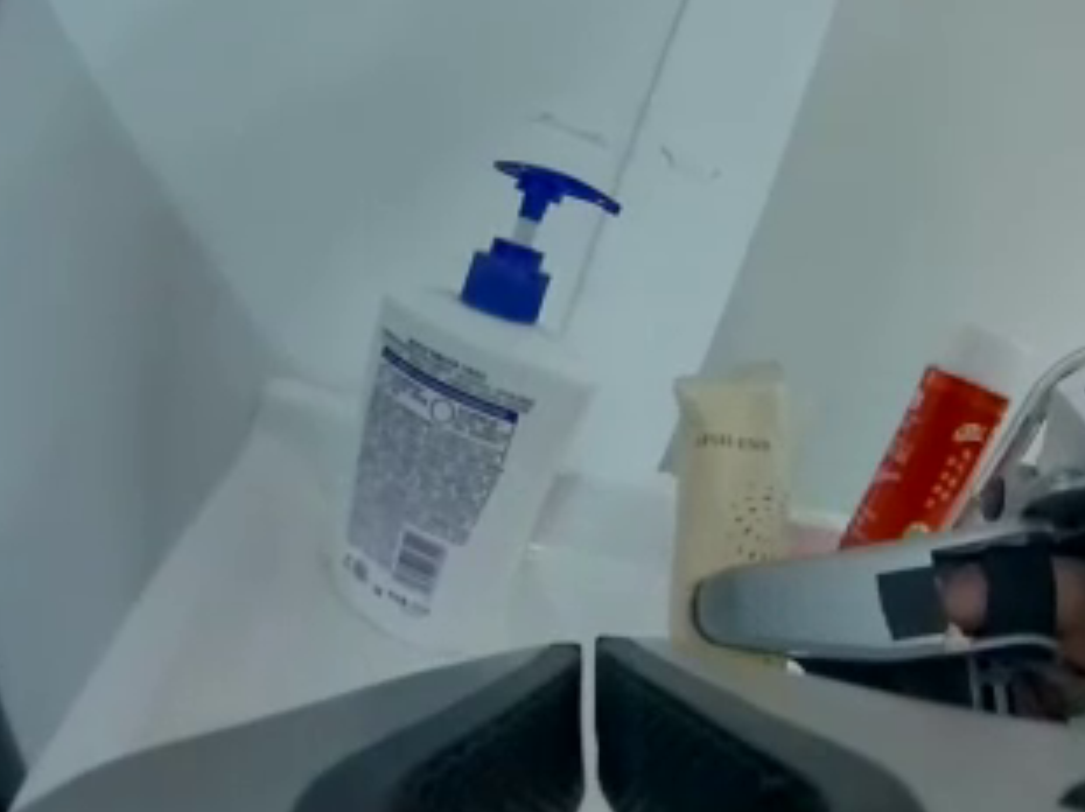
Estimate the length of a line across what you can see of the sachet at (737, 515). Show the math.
Physical size ≈ 4.2 cm
Endpoints: (676, 513), (788, 517)
Size in pixels = √((788 - 676)² + (517 - 513)²) = 112 px
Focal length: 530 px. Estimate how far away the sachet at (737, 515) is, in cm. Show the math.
Distance = focal length · physical size / size in pixels = 530 · 4.2 / 112 = 19.9 cm
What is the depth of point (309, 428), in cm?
26.3
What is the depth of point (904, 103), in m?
0.488
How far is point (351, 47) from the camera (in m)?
0.243
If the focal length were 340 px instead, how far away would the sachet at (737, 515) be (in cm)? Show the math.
Distance = focal length · physical size / size in pixels = 340 · 4.2 / 112 = 12.8 cm
